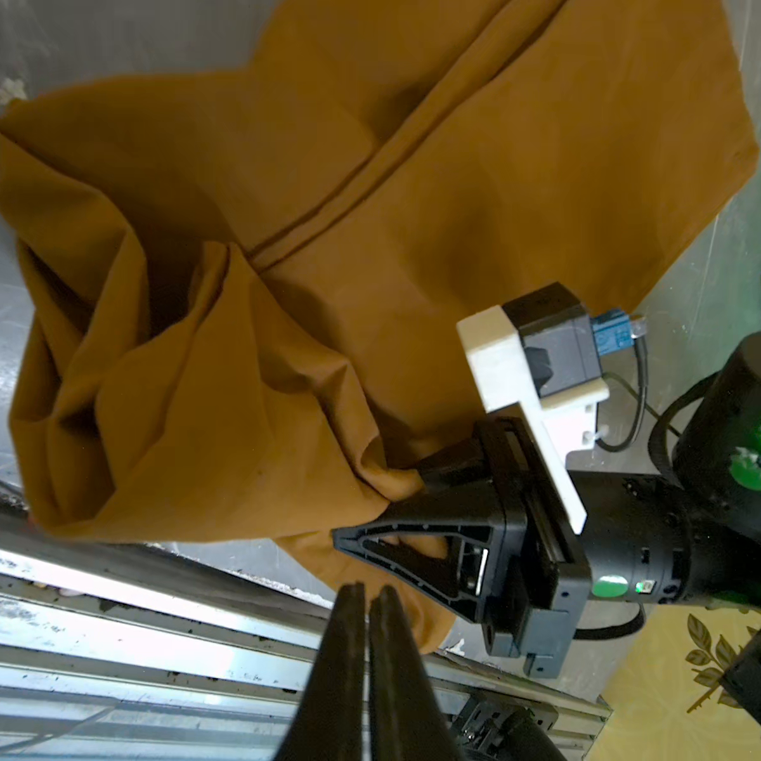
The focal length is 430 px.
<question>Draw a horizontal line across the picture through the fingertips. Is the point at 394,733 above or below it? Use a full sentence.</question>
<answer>The point at 394,733 appears below the fingertips in the picture.</answer>
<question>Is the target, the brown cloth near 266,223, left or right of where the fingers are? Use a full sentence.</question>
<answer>Relative to the gripper, the brown cloth near 266,223 is on the left.</answer>
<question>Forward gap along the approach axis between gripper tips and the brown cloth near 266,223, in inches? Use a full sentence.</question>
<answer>Along the gripper's pointing direction, the brown cloth near 266,223 lies ahead of the fingertips by 4.8 inches.</answer>
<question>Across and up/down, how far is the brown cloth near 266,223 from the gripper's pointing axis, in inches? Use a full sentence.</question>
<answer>It's 1.5 inches left and 2.3 inches up in the gripper's frame.</answer>
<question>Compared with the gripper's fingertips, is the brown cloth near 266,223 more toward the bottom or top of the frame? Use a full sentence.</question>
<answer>The brown cloth near 266,223 is closer to the top edge than the gripper's fingertips.</answer>
